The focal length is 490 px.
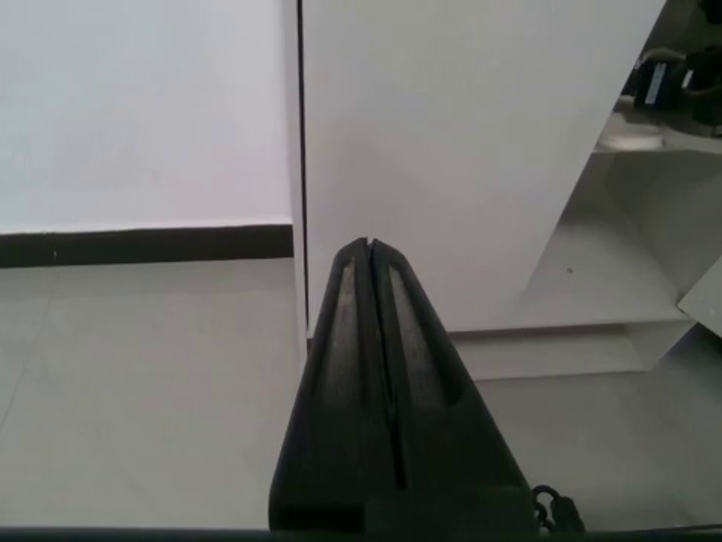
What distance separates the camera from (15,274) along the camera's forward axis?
624 millimetres

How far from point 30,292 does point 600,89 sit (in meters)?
0.675

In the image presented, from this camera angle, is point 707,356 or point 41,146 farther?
point 707,356

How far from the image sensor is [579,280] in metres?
0.548

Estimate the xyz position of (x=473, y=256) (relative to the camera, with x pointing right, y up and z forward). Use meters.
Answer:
(0.092, 0.012, 0.414)

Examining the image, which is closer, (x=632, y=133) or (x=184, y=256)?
(x=632, y=133)

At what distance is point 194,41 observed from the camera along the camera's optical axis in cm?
46.4

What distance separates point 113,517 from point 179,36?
1.569ft

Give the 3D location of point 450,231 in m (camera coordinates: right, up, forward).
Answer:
(0.069, 0.032, 0.388)

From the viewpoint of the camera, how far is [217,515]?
1.542 ft

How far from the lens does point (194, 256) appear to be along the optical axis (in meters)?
0.654

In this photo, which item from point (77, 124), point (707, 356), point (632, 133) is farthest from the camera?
point (707, 356)

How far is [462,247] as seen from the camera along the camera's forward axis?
0.405 metres

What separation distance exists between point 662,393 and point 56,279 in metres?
0.794

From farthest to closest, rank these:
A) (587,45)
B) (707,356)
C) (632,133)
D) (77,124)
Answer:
(707,356) > (77,124) > (632,133) > (587,45)

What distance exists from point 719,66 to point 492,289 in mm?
226

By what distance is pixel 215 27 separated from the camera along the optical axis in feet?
1.503

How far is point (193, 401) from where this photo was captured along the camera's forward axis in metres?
0.542

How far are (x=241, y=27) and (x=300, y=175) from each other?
22.9 centimetres

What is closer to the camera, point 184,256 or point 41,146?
point 41,146

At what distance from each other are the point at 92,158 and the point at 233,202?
0.169 m

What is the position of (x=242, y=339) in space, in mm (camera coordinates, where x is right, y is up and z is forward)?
(-150, -85, 597)

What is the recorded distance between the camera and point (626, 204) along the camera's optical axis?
61.4 centimetres
